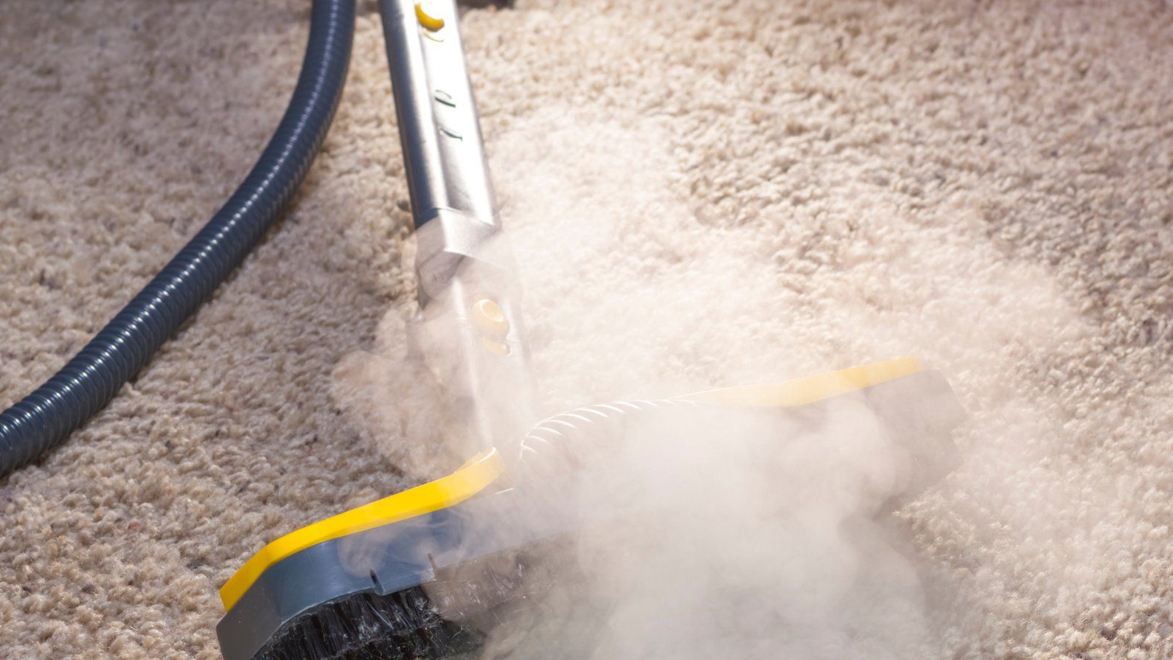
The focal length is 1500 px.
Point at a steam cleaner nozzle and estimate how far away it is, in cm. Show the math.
Pixel: (484, 534)
Opposite edges: (223, 641), (936, 375)
Size in the image = sqrt((936 - 223)^2 + (641 - 375)^2) = 761 px
Real size: about 28.5 cm
Distance from the camera = focal length * real size / size in the image = 1500 * 28.5 / 761 = 56.2 cm
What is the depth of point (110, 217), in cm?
80.3
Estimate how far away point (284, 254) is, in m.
0.785
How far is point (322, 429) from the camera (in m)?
0.694
